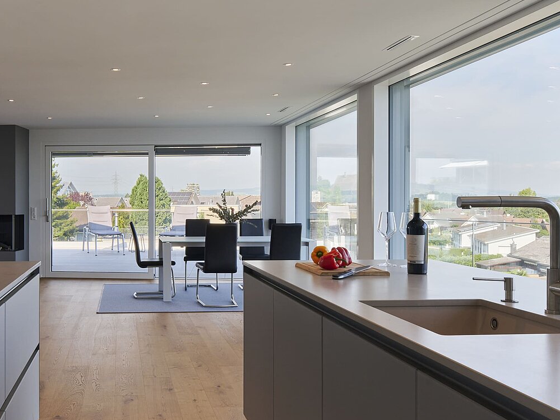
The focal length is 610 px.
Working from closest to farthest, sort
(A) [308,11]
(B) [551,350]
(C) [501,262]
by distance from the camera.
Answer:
1. (B) [551,350]
2. (A) [308,11]
3. (C) [501,262]

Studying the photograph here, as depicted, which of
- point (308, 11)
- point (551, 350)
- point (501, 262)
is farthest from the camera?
point (501, 262)

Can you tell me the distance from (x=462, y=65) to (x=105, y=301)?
14.9 ft

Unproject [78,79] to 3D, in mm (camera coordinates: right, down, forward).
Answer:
(-1943, -1258, 5651)

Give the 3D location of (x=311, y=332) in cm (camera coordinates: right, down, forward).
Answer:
(9, 38, 195)

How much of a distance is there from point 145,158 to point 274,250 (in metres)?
3.39

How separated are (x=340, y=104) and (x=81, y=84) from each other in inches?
119

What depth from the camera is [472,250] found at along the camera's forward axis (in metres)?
4.99

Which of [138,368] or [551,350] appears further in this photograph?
[138,368]

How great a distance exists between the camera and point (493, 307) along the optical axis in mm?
1834

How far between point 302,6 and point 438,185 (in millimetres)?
2295

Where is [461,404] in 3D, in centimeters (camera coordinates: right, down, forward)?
(31, 34, 113)

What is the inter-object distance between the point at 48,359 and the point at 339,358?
3.26m

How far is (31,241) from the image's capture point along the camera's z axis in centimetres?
906

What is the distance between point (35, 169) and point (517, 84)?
7.18 meters

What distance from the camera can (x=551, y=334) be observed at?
4.55 feet

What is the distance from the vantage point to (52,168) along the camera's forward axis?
363 inches

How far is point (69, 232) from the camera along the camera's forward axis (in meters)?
9.21

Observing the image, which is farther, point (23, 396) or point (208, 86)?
point (208, 86)

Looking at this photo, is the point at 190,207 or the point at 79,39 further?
the point at 190,207

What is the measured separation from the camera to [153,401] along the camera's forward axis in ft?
11.5

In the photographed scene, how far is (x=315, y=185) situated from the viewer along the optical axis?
871cm

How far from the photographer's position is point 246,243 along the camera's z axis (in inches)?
277
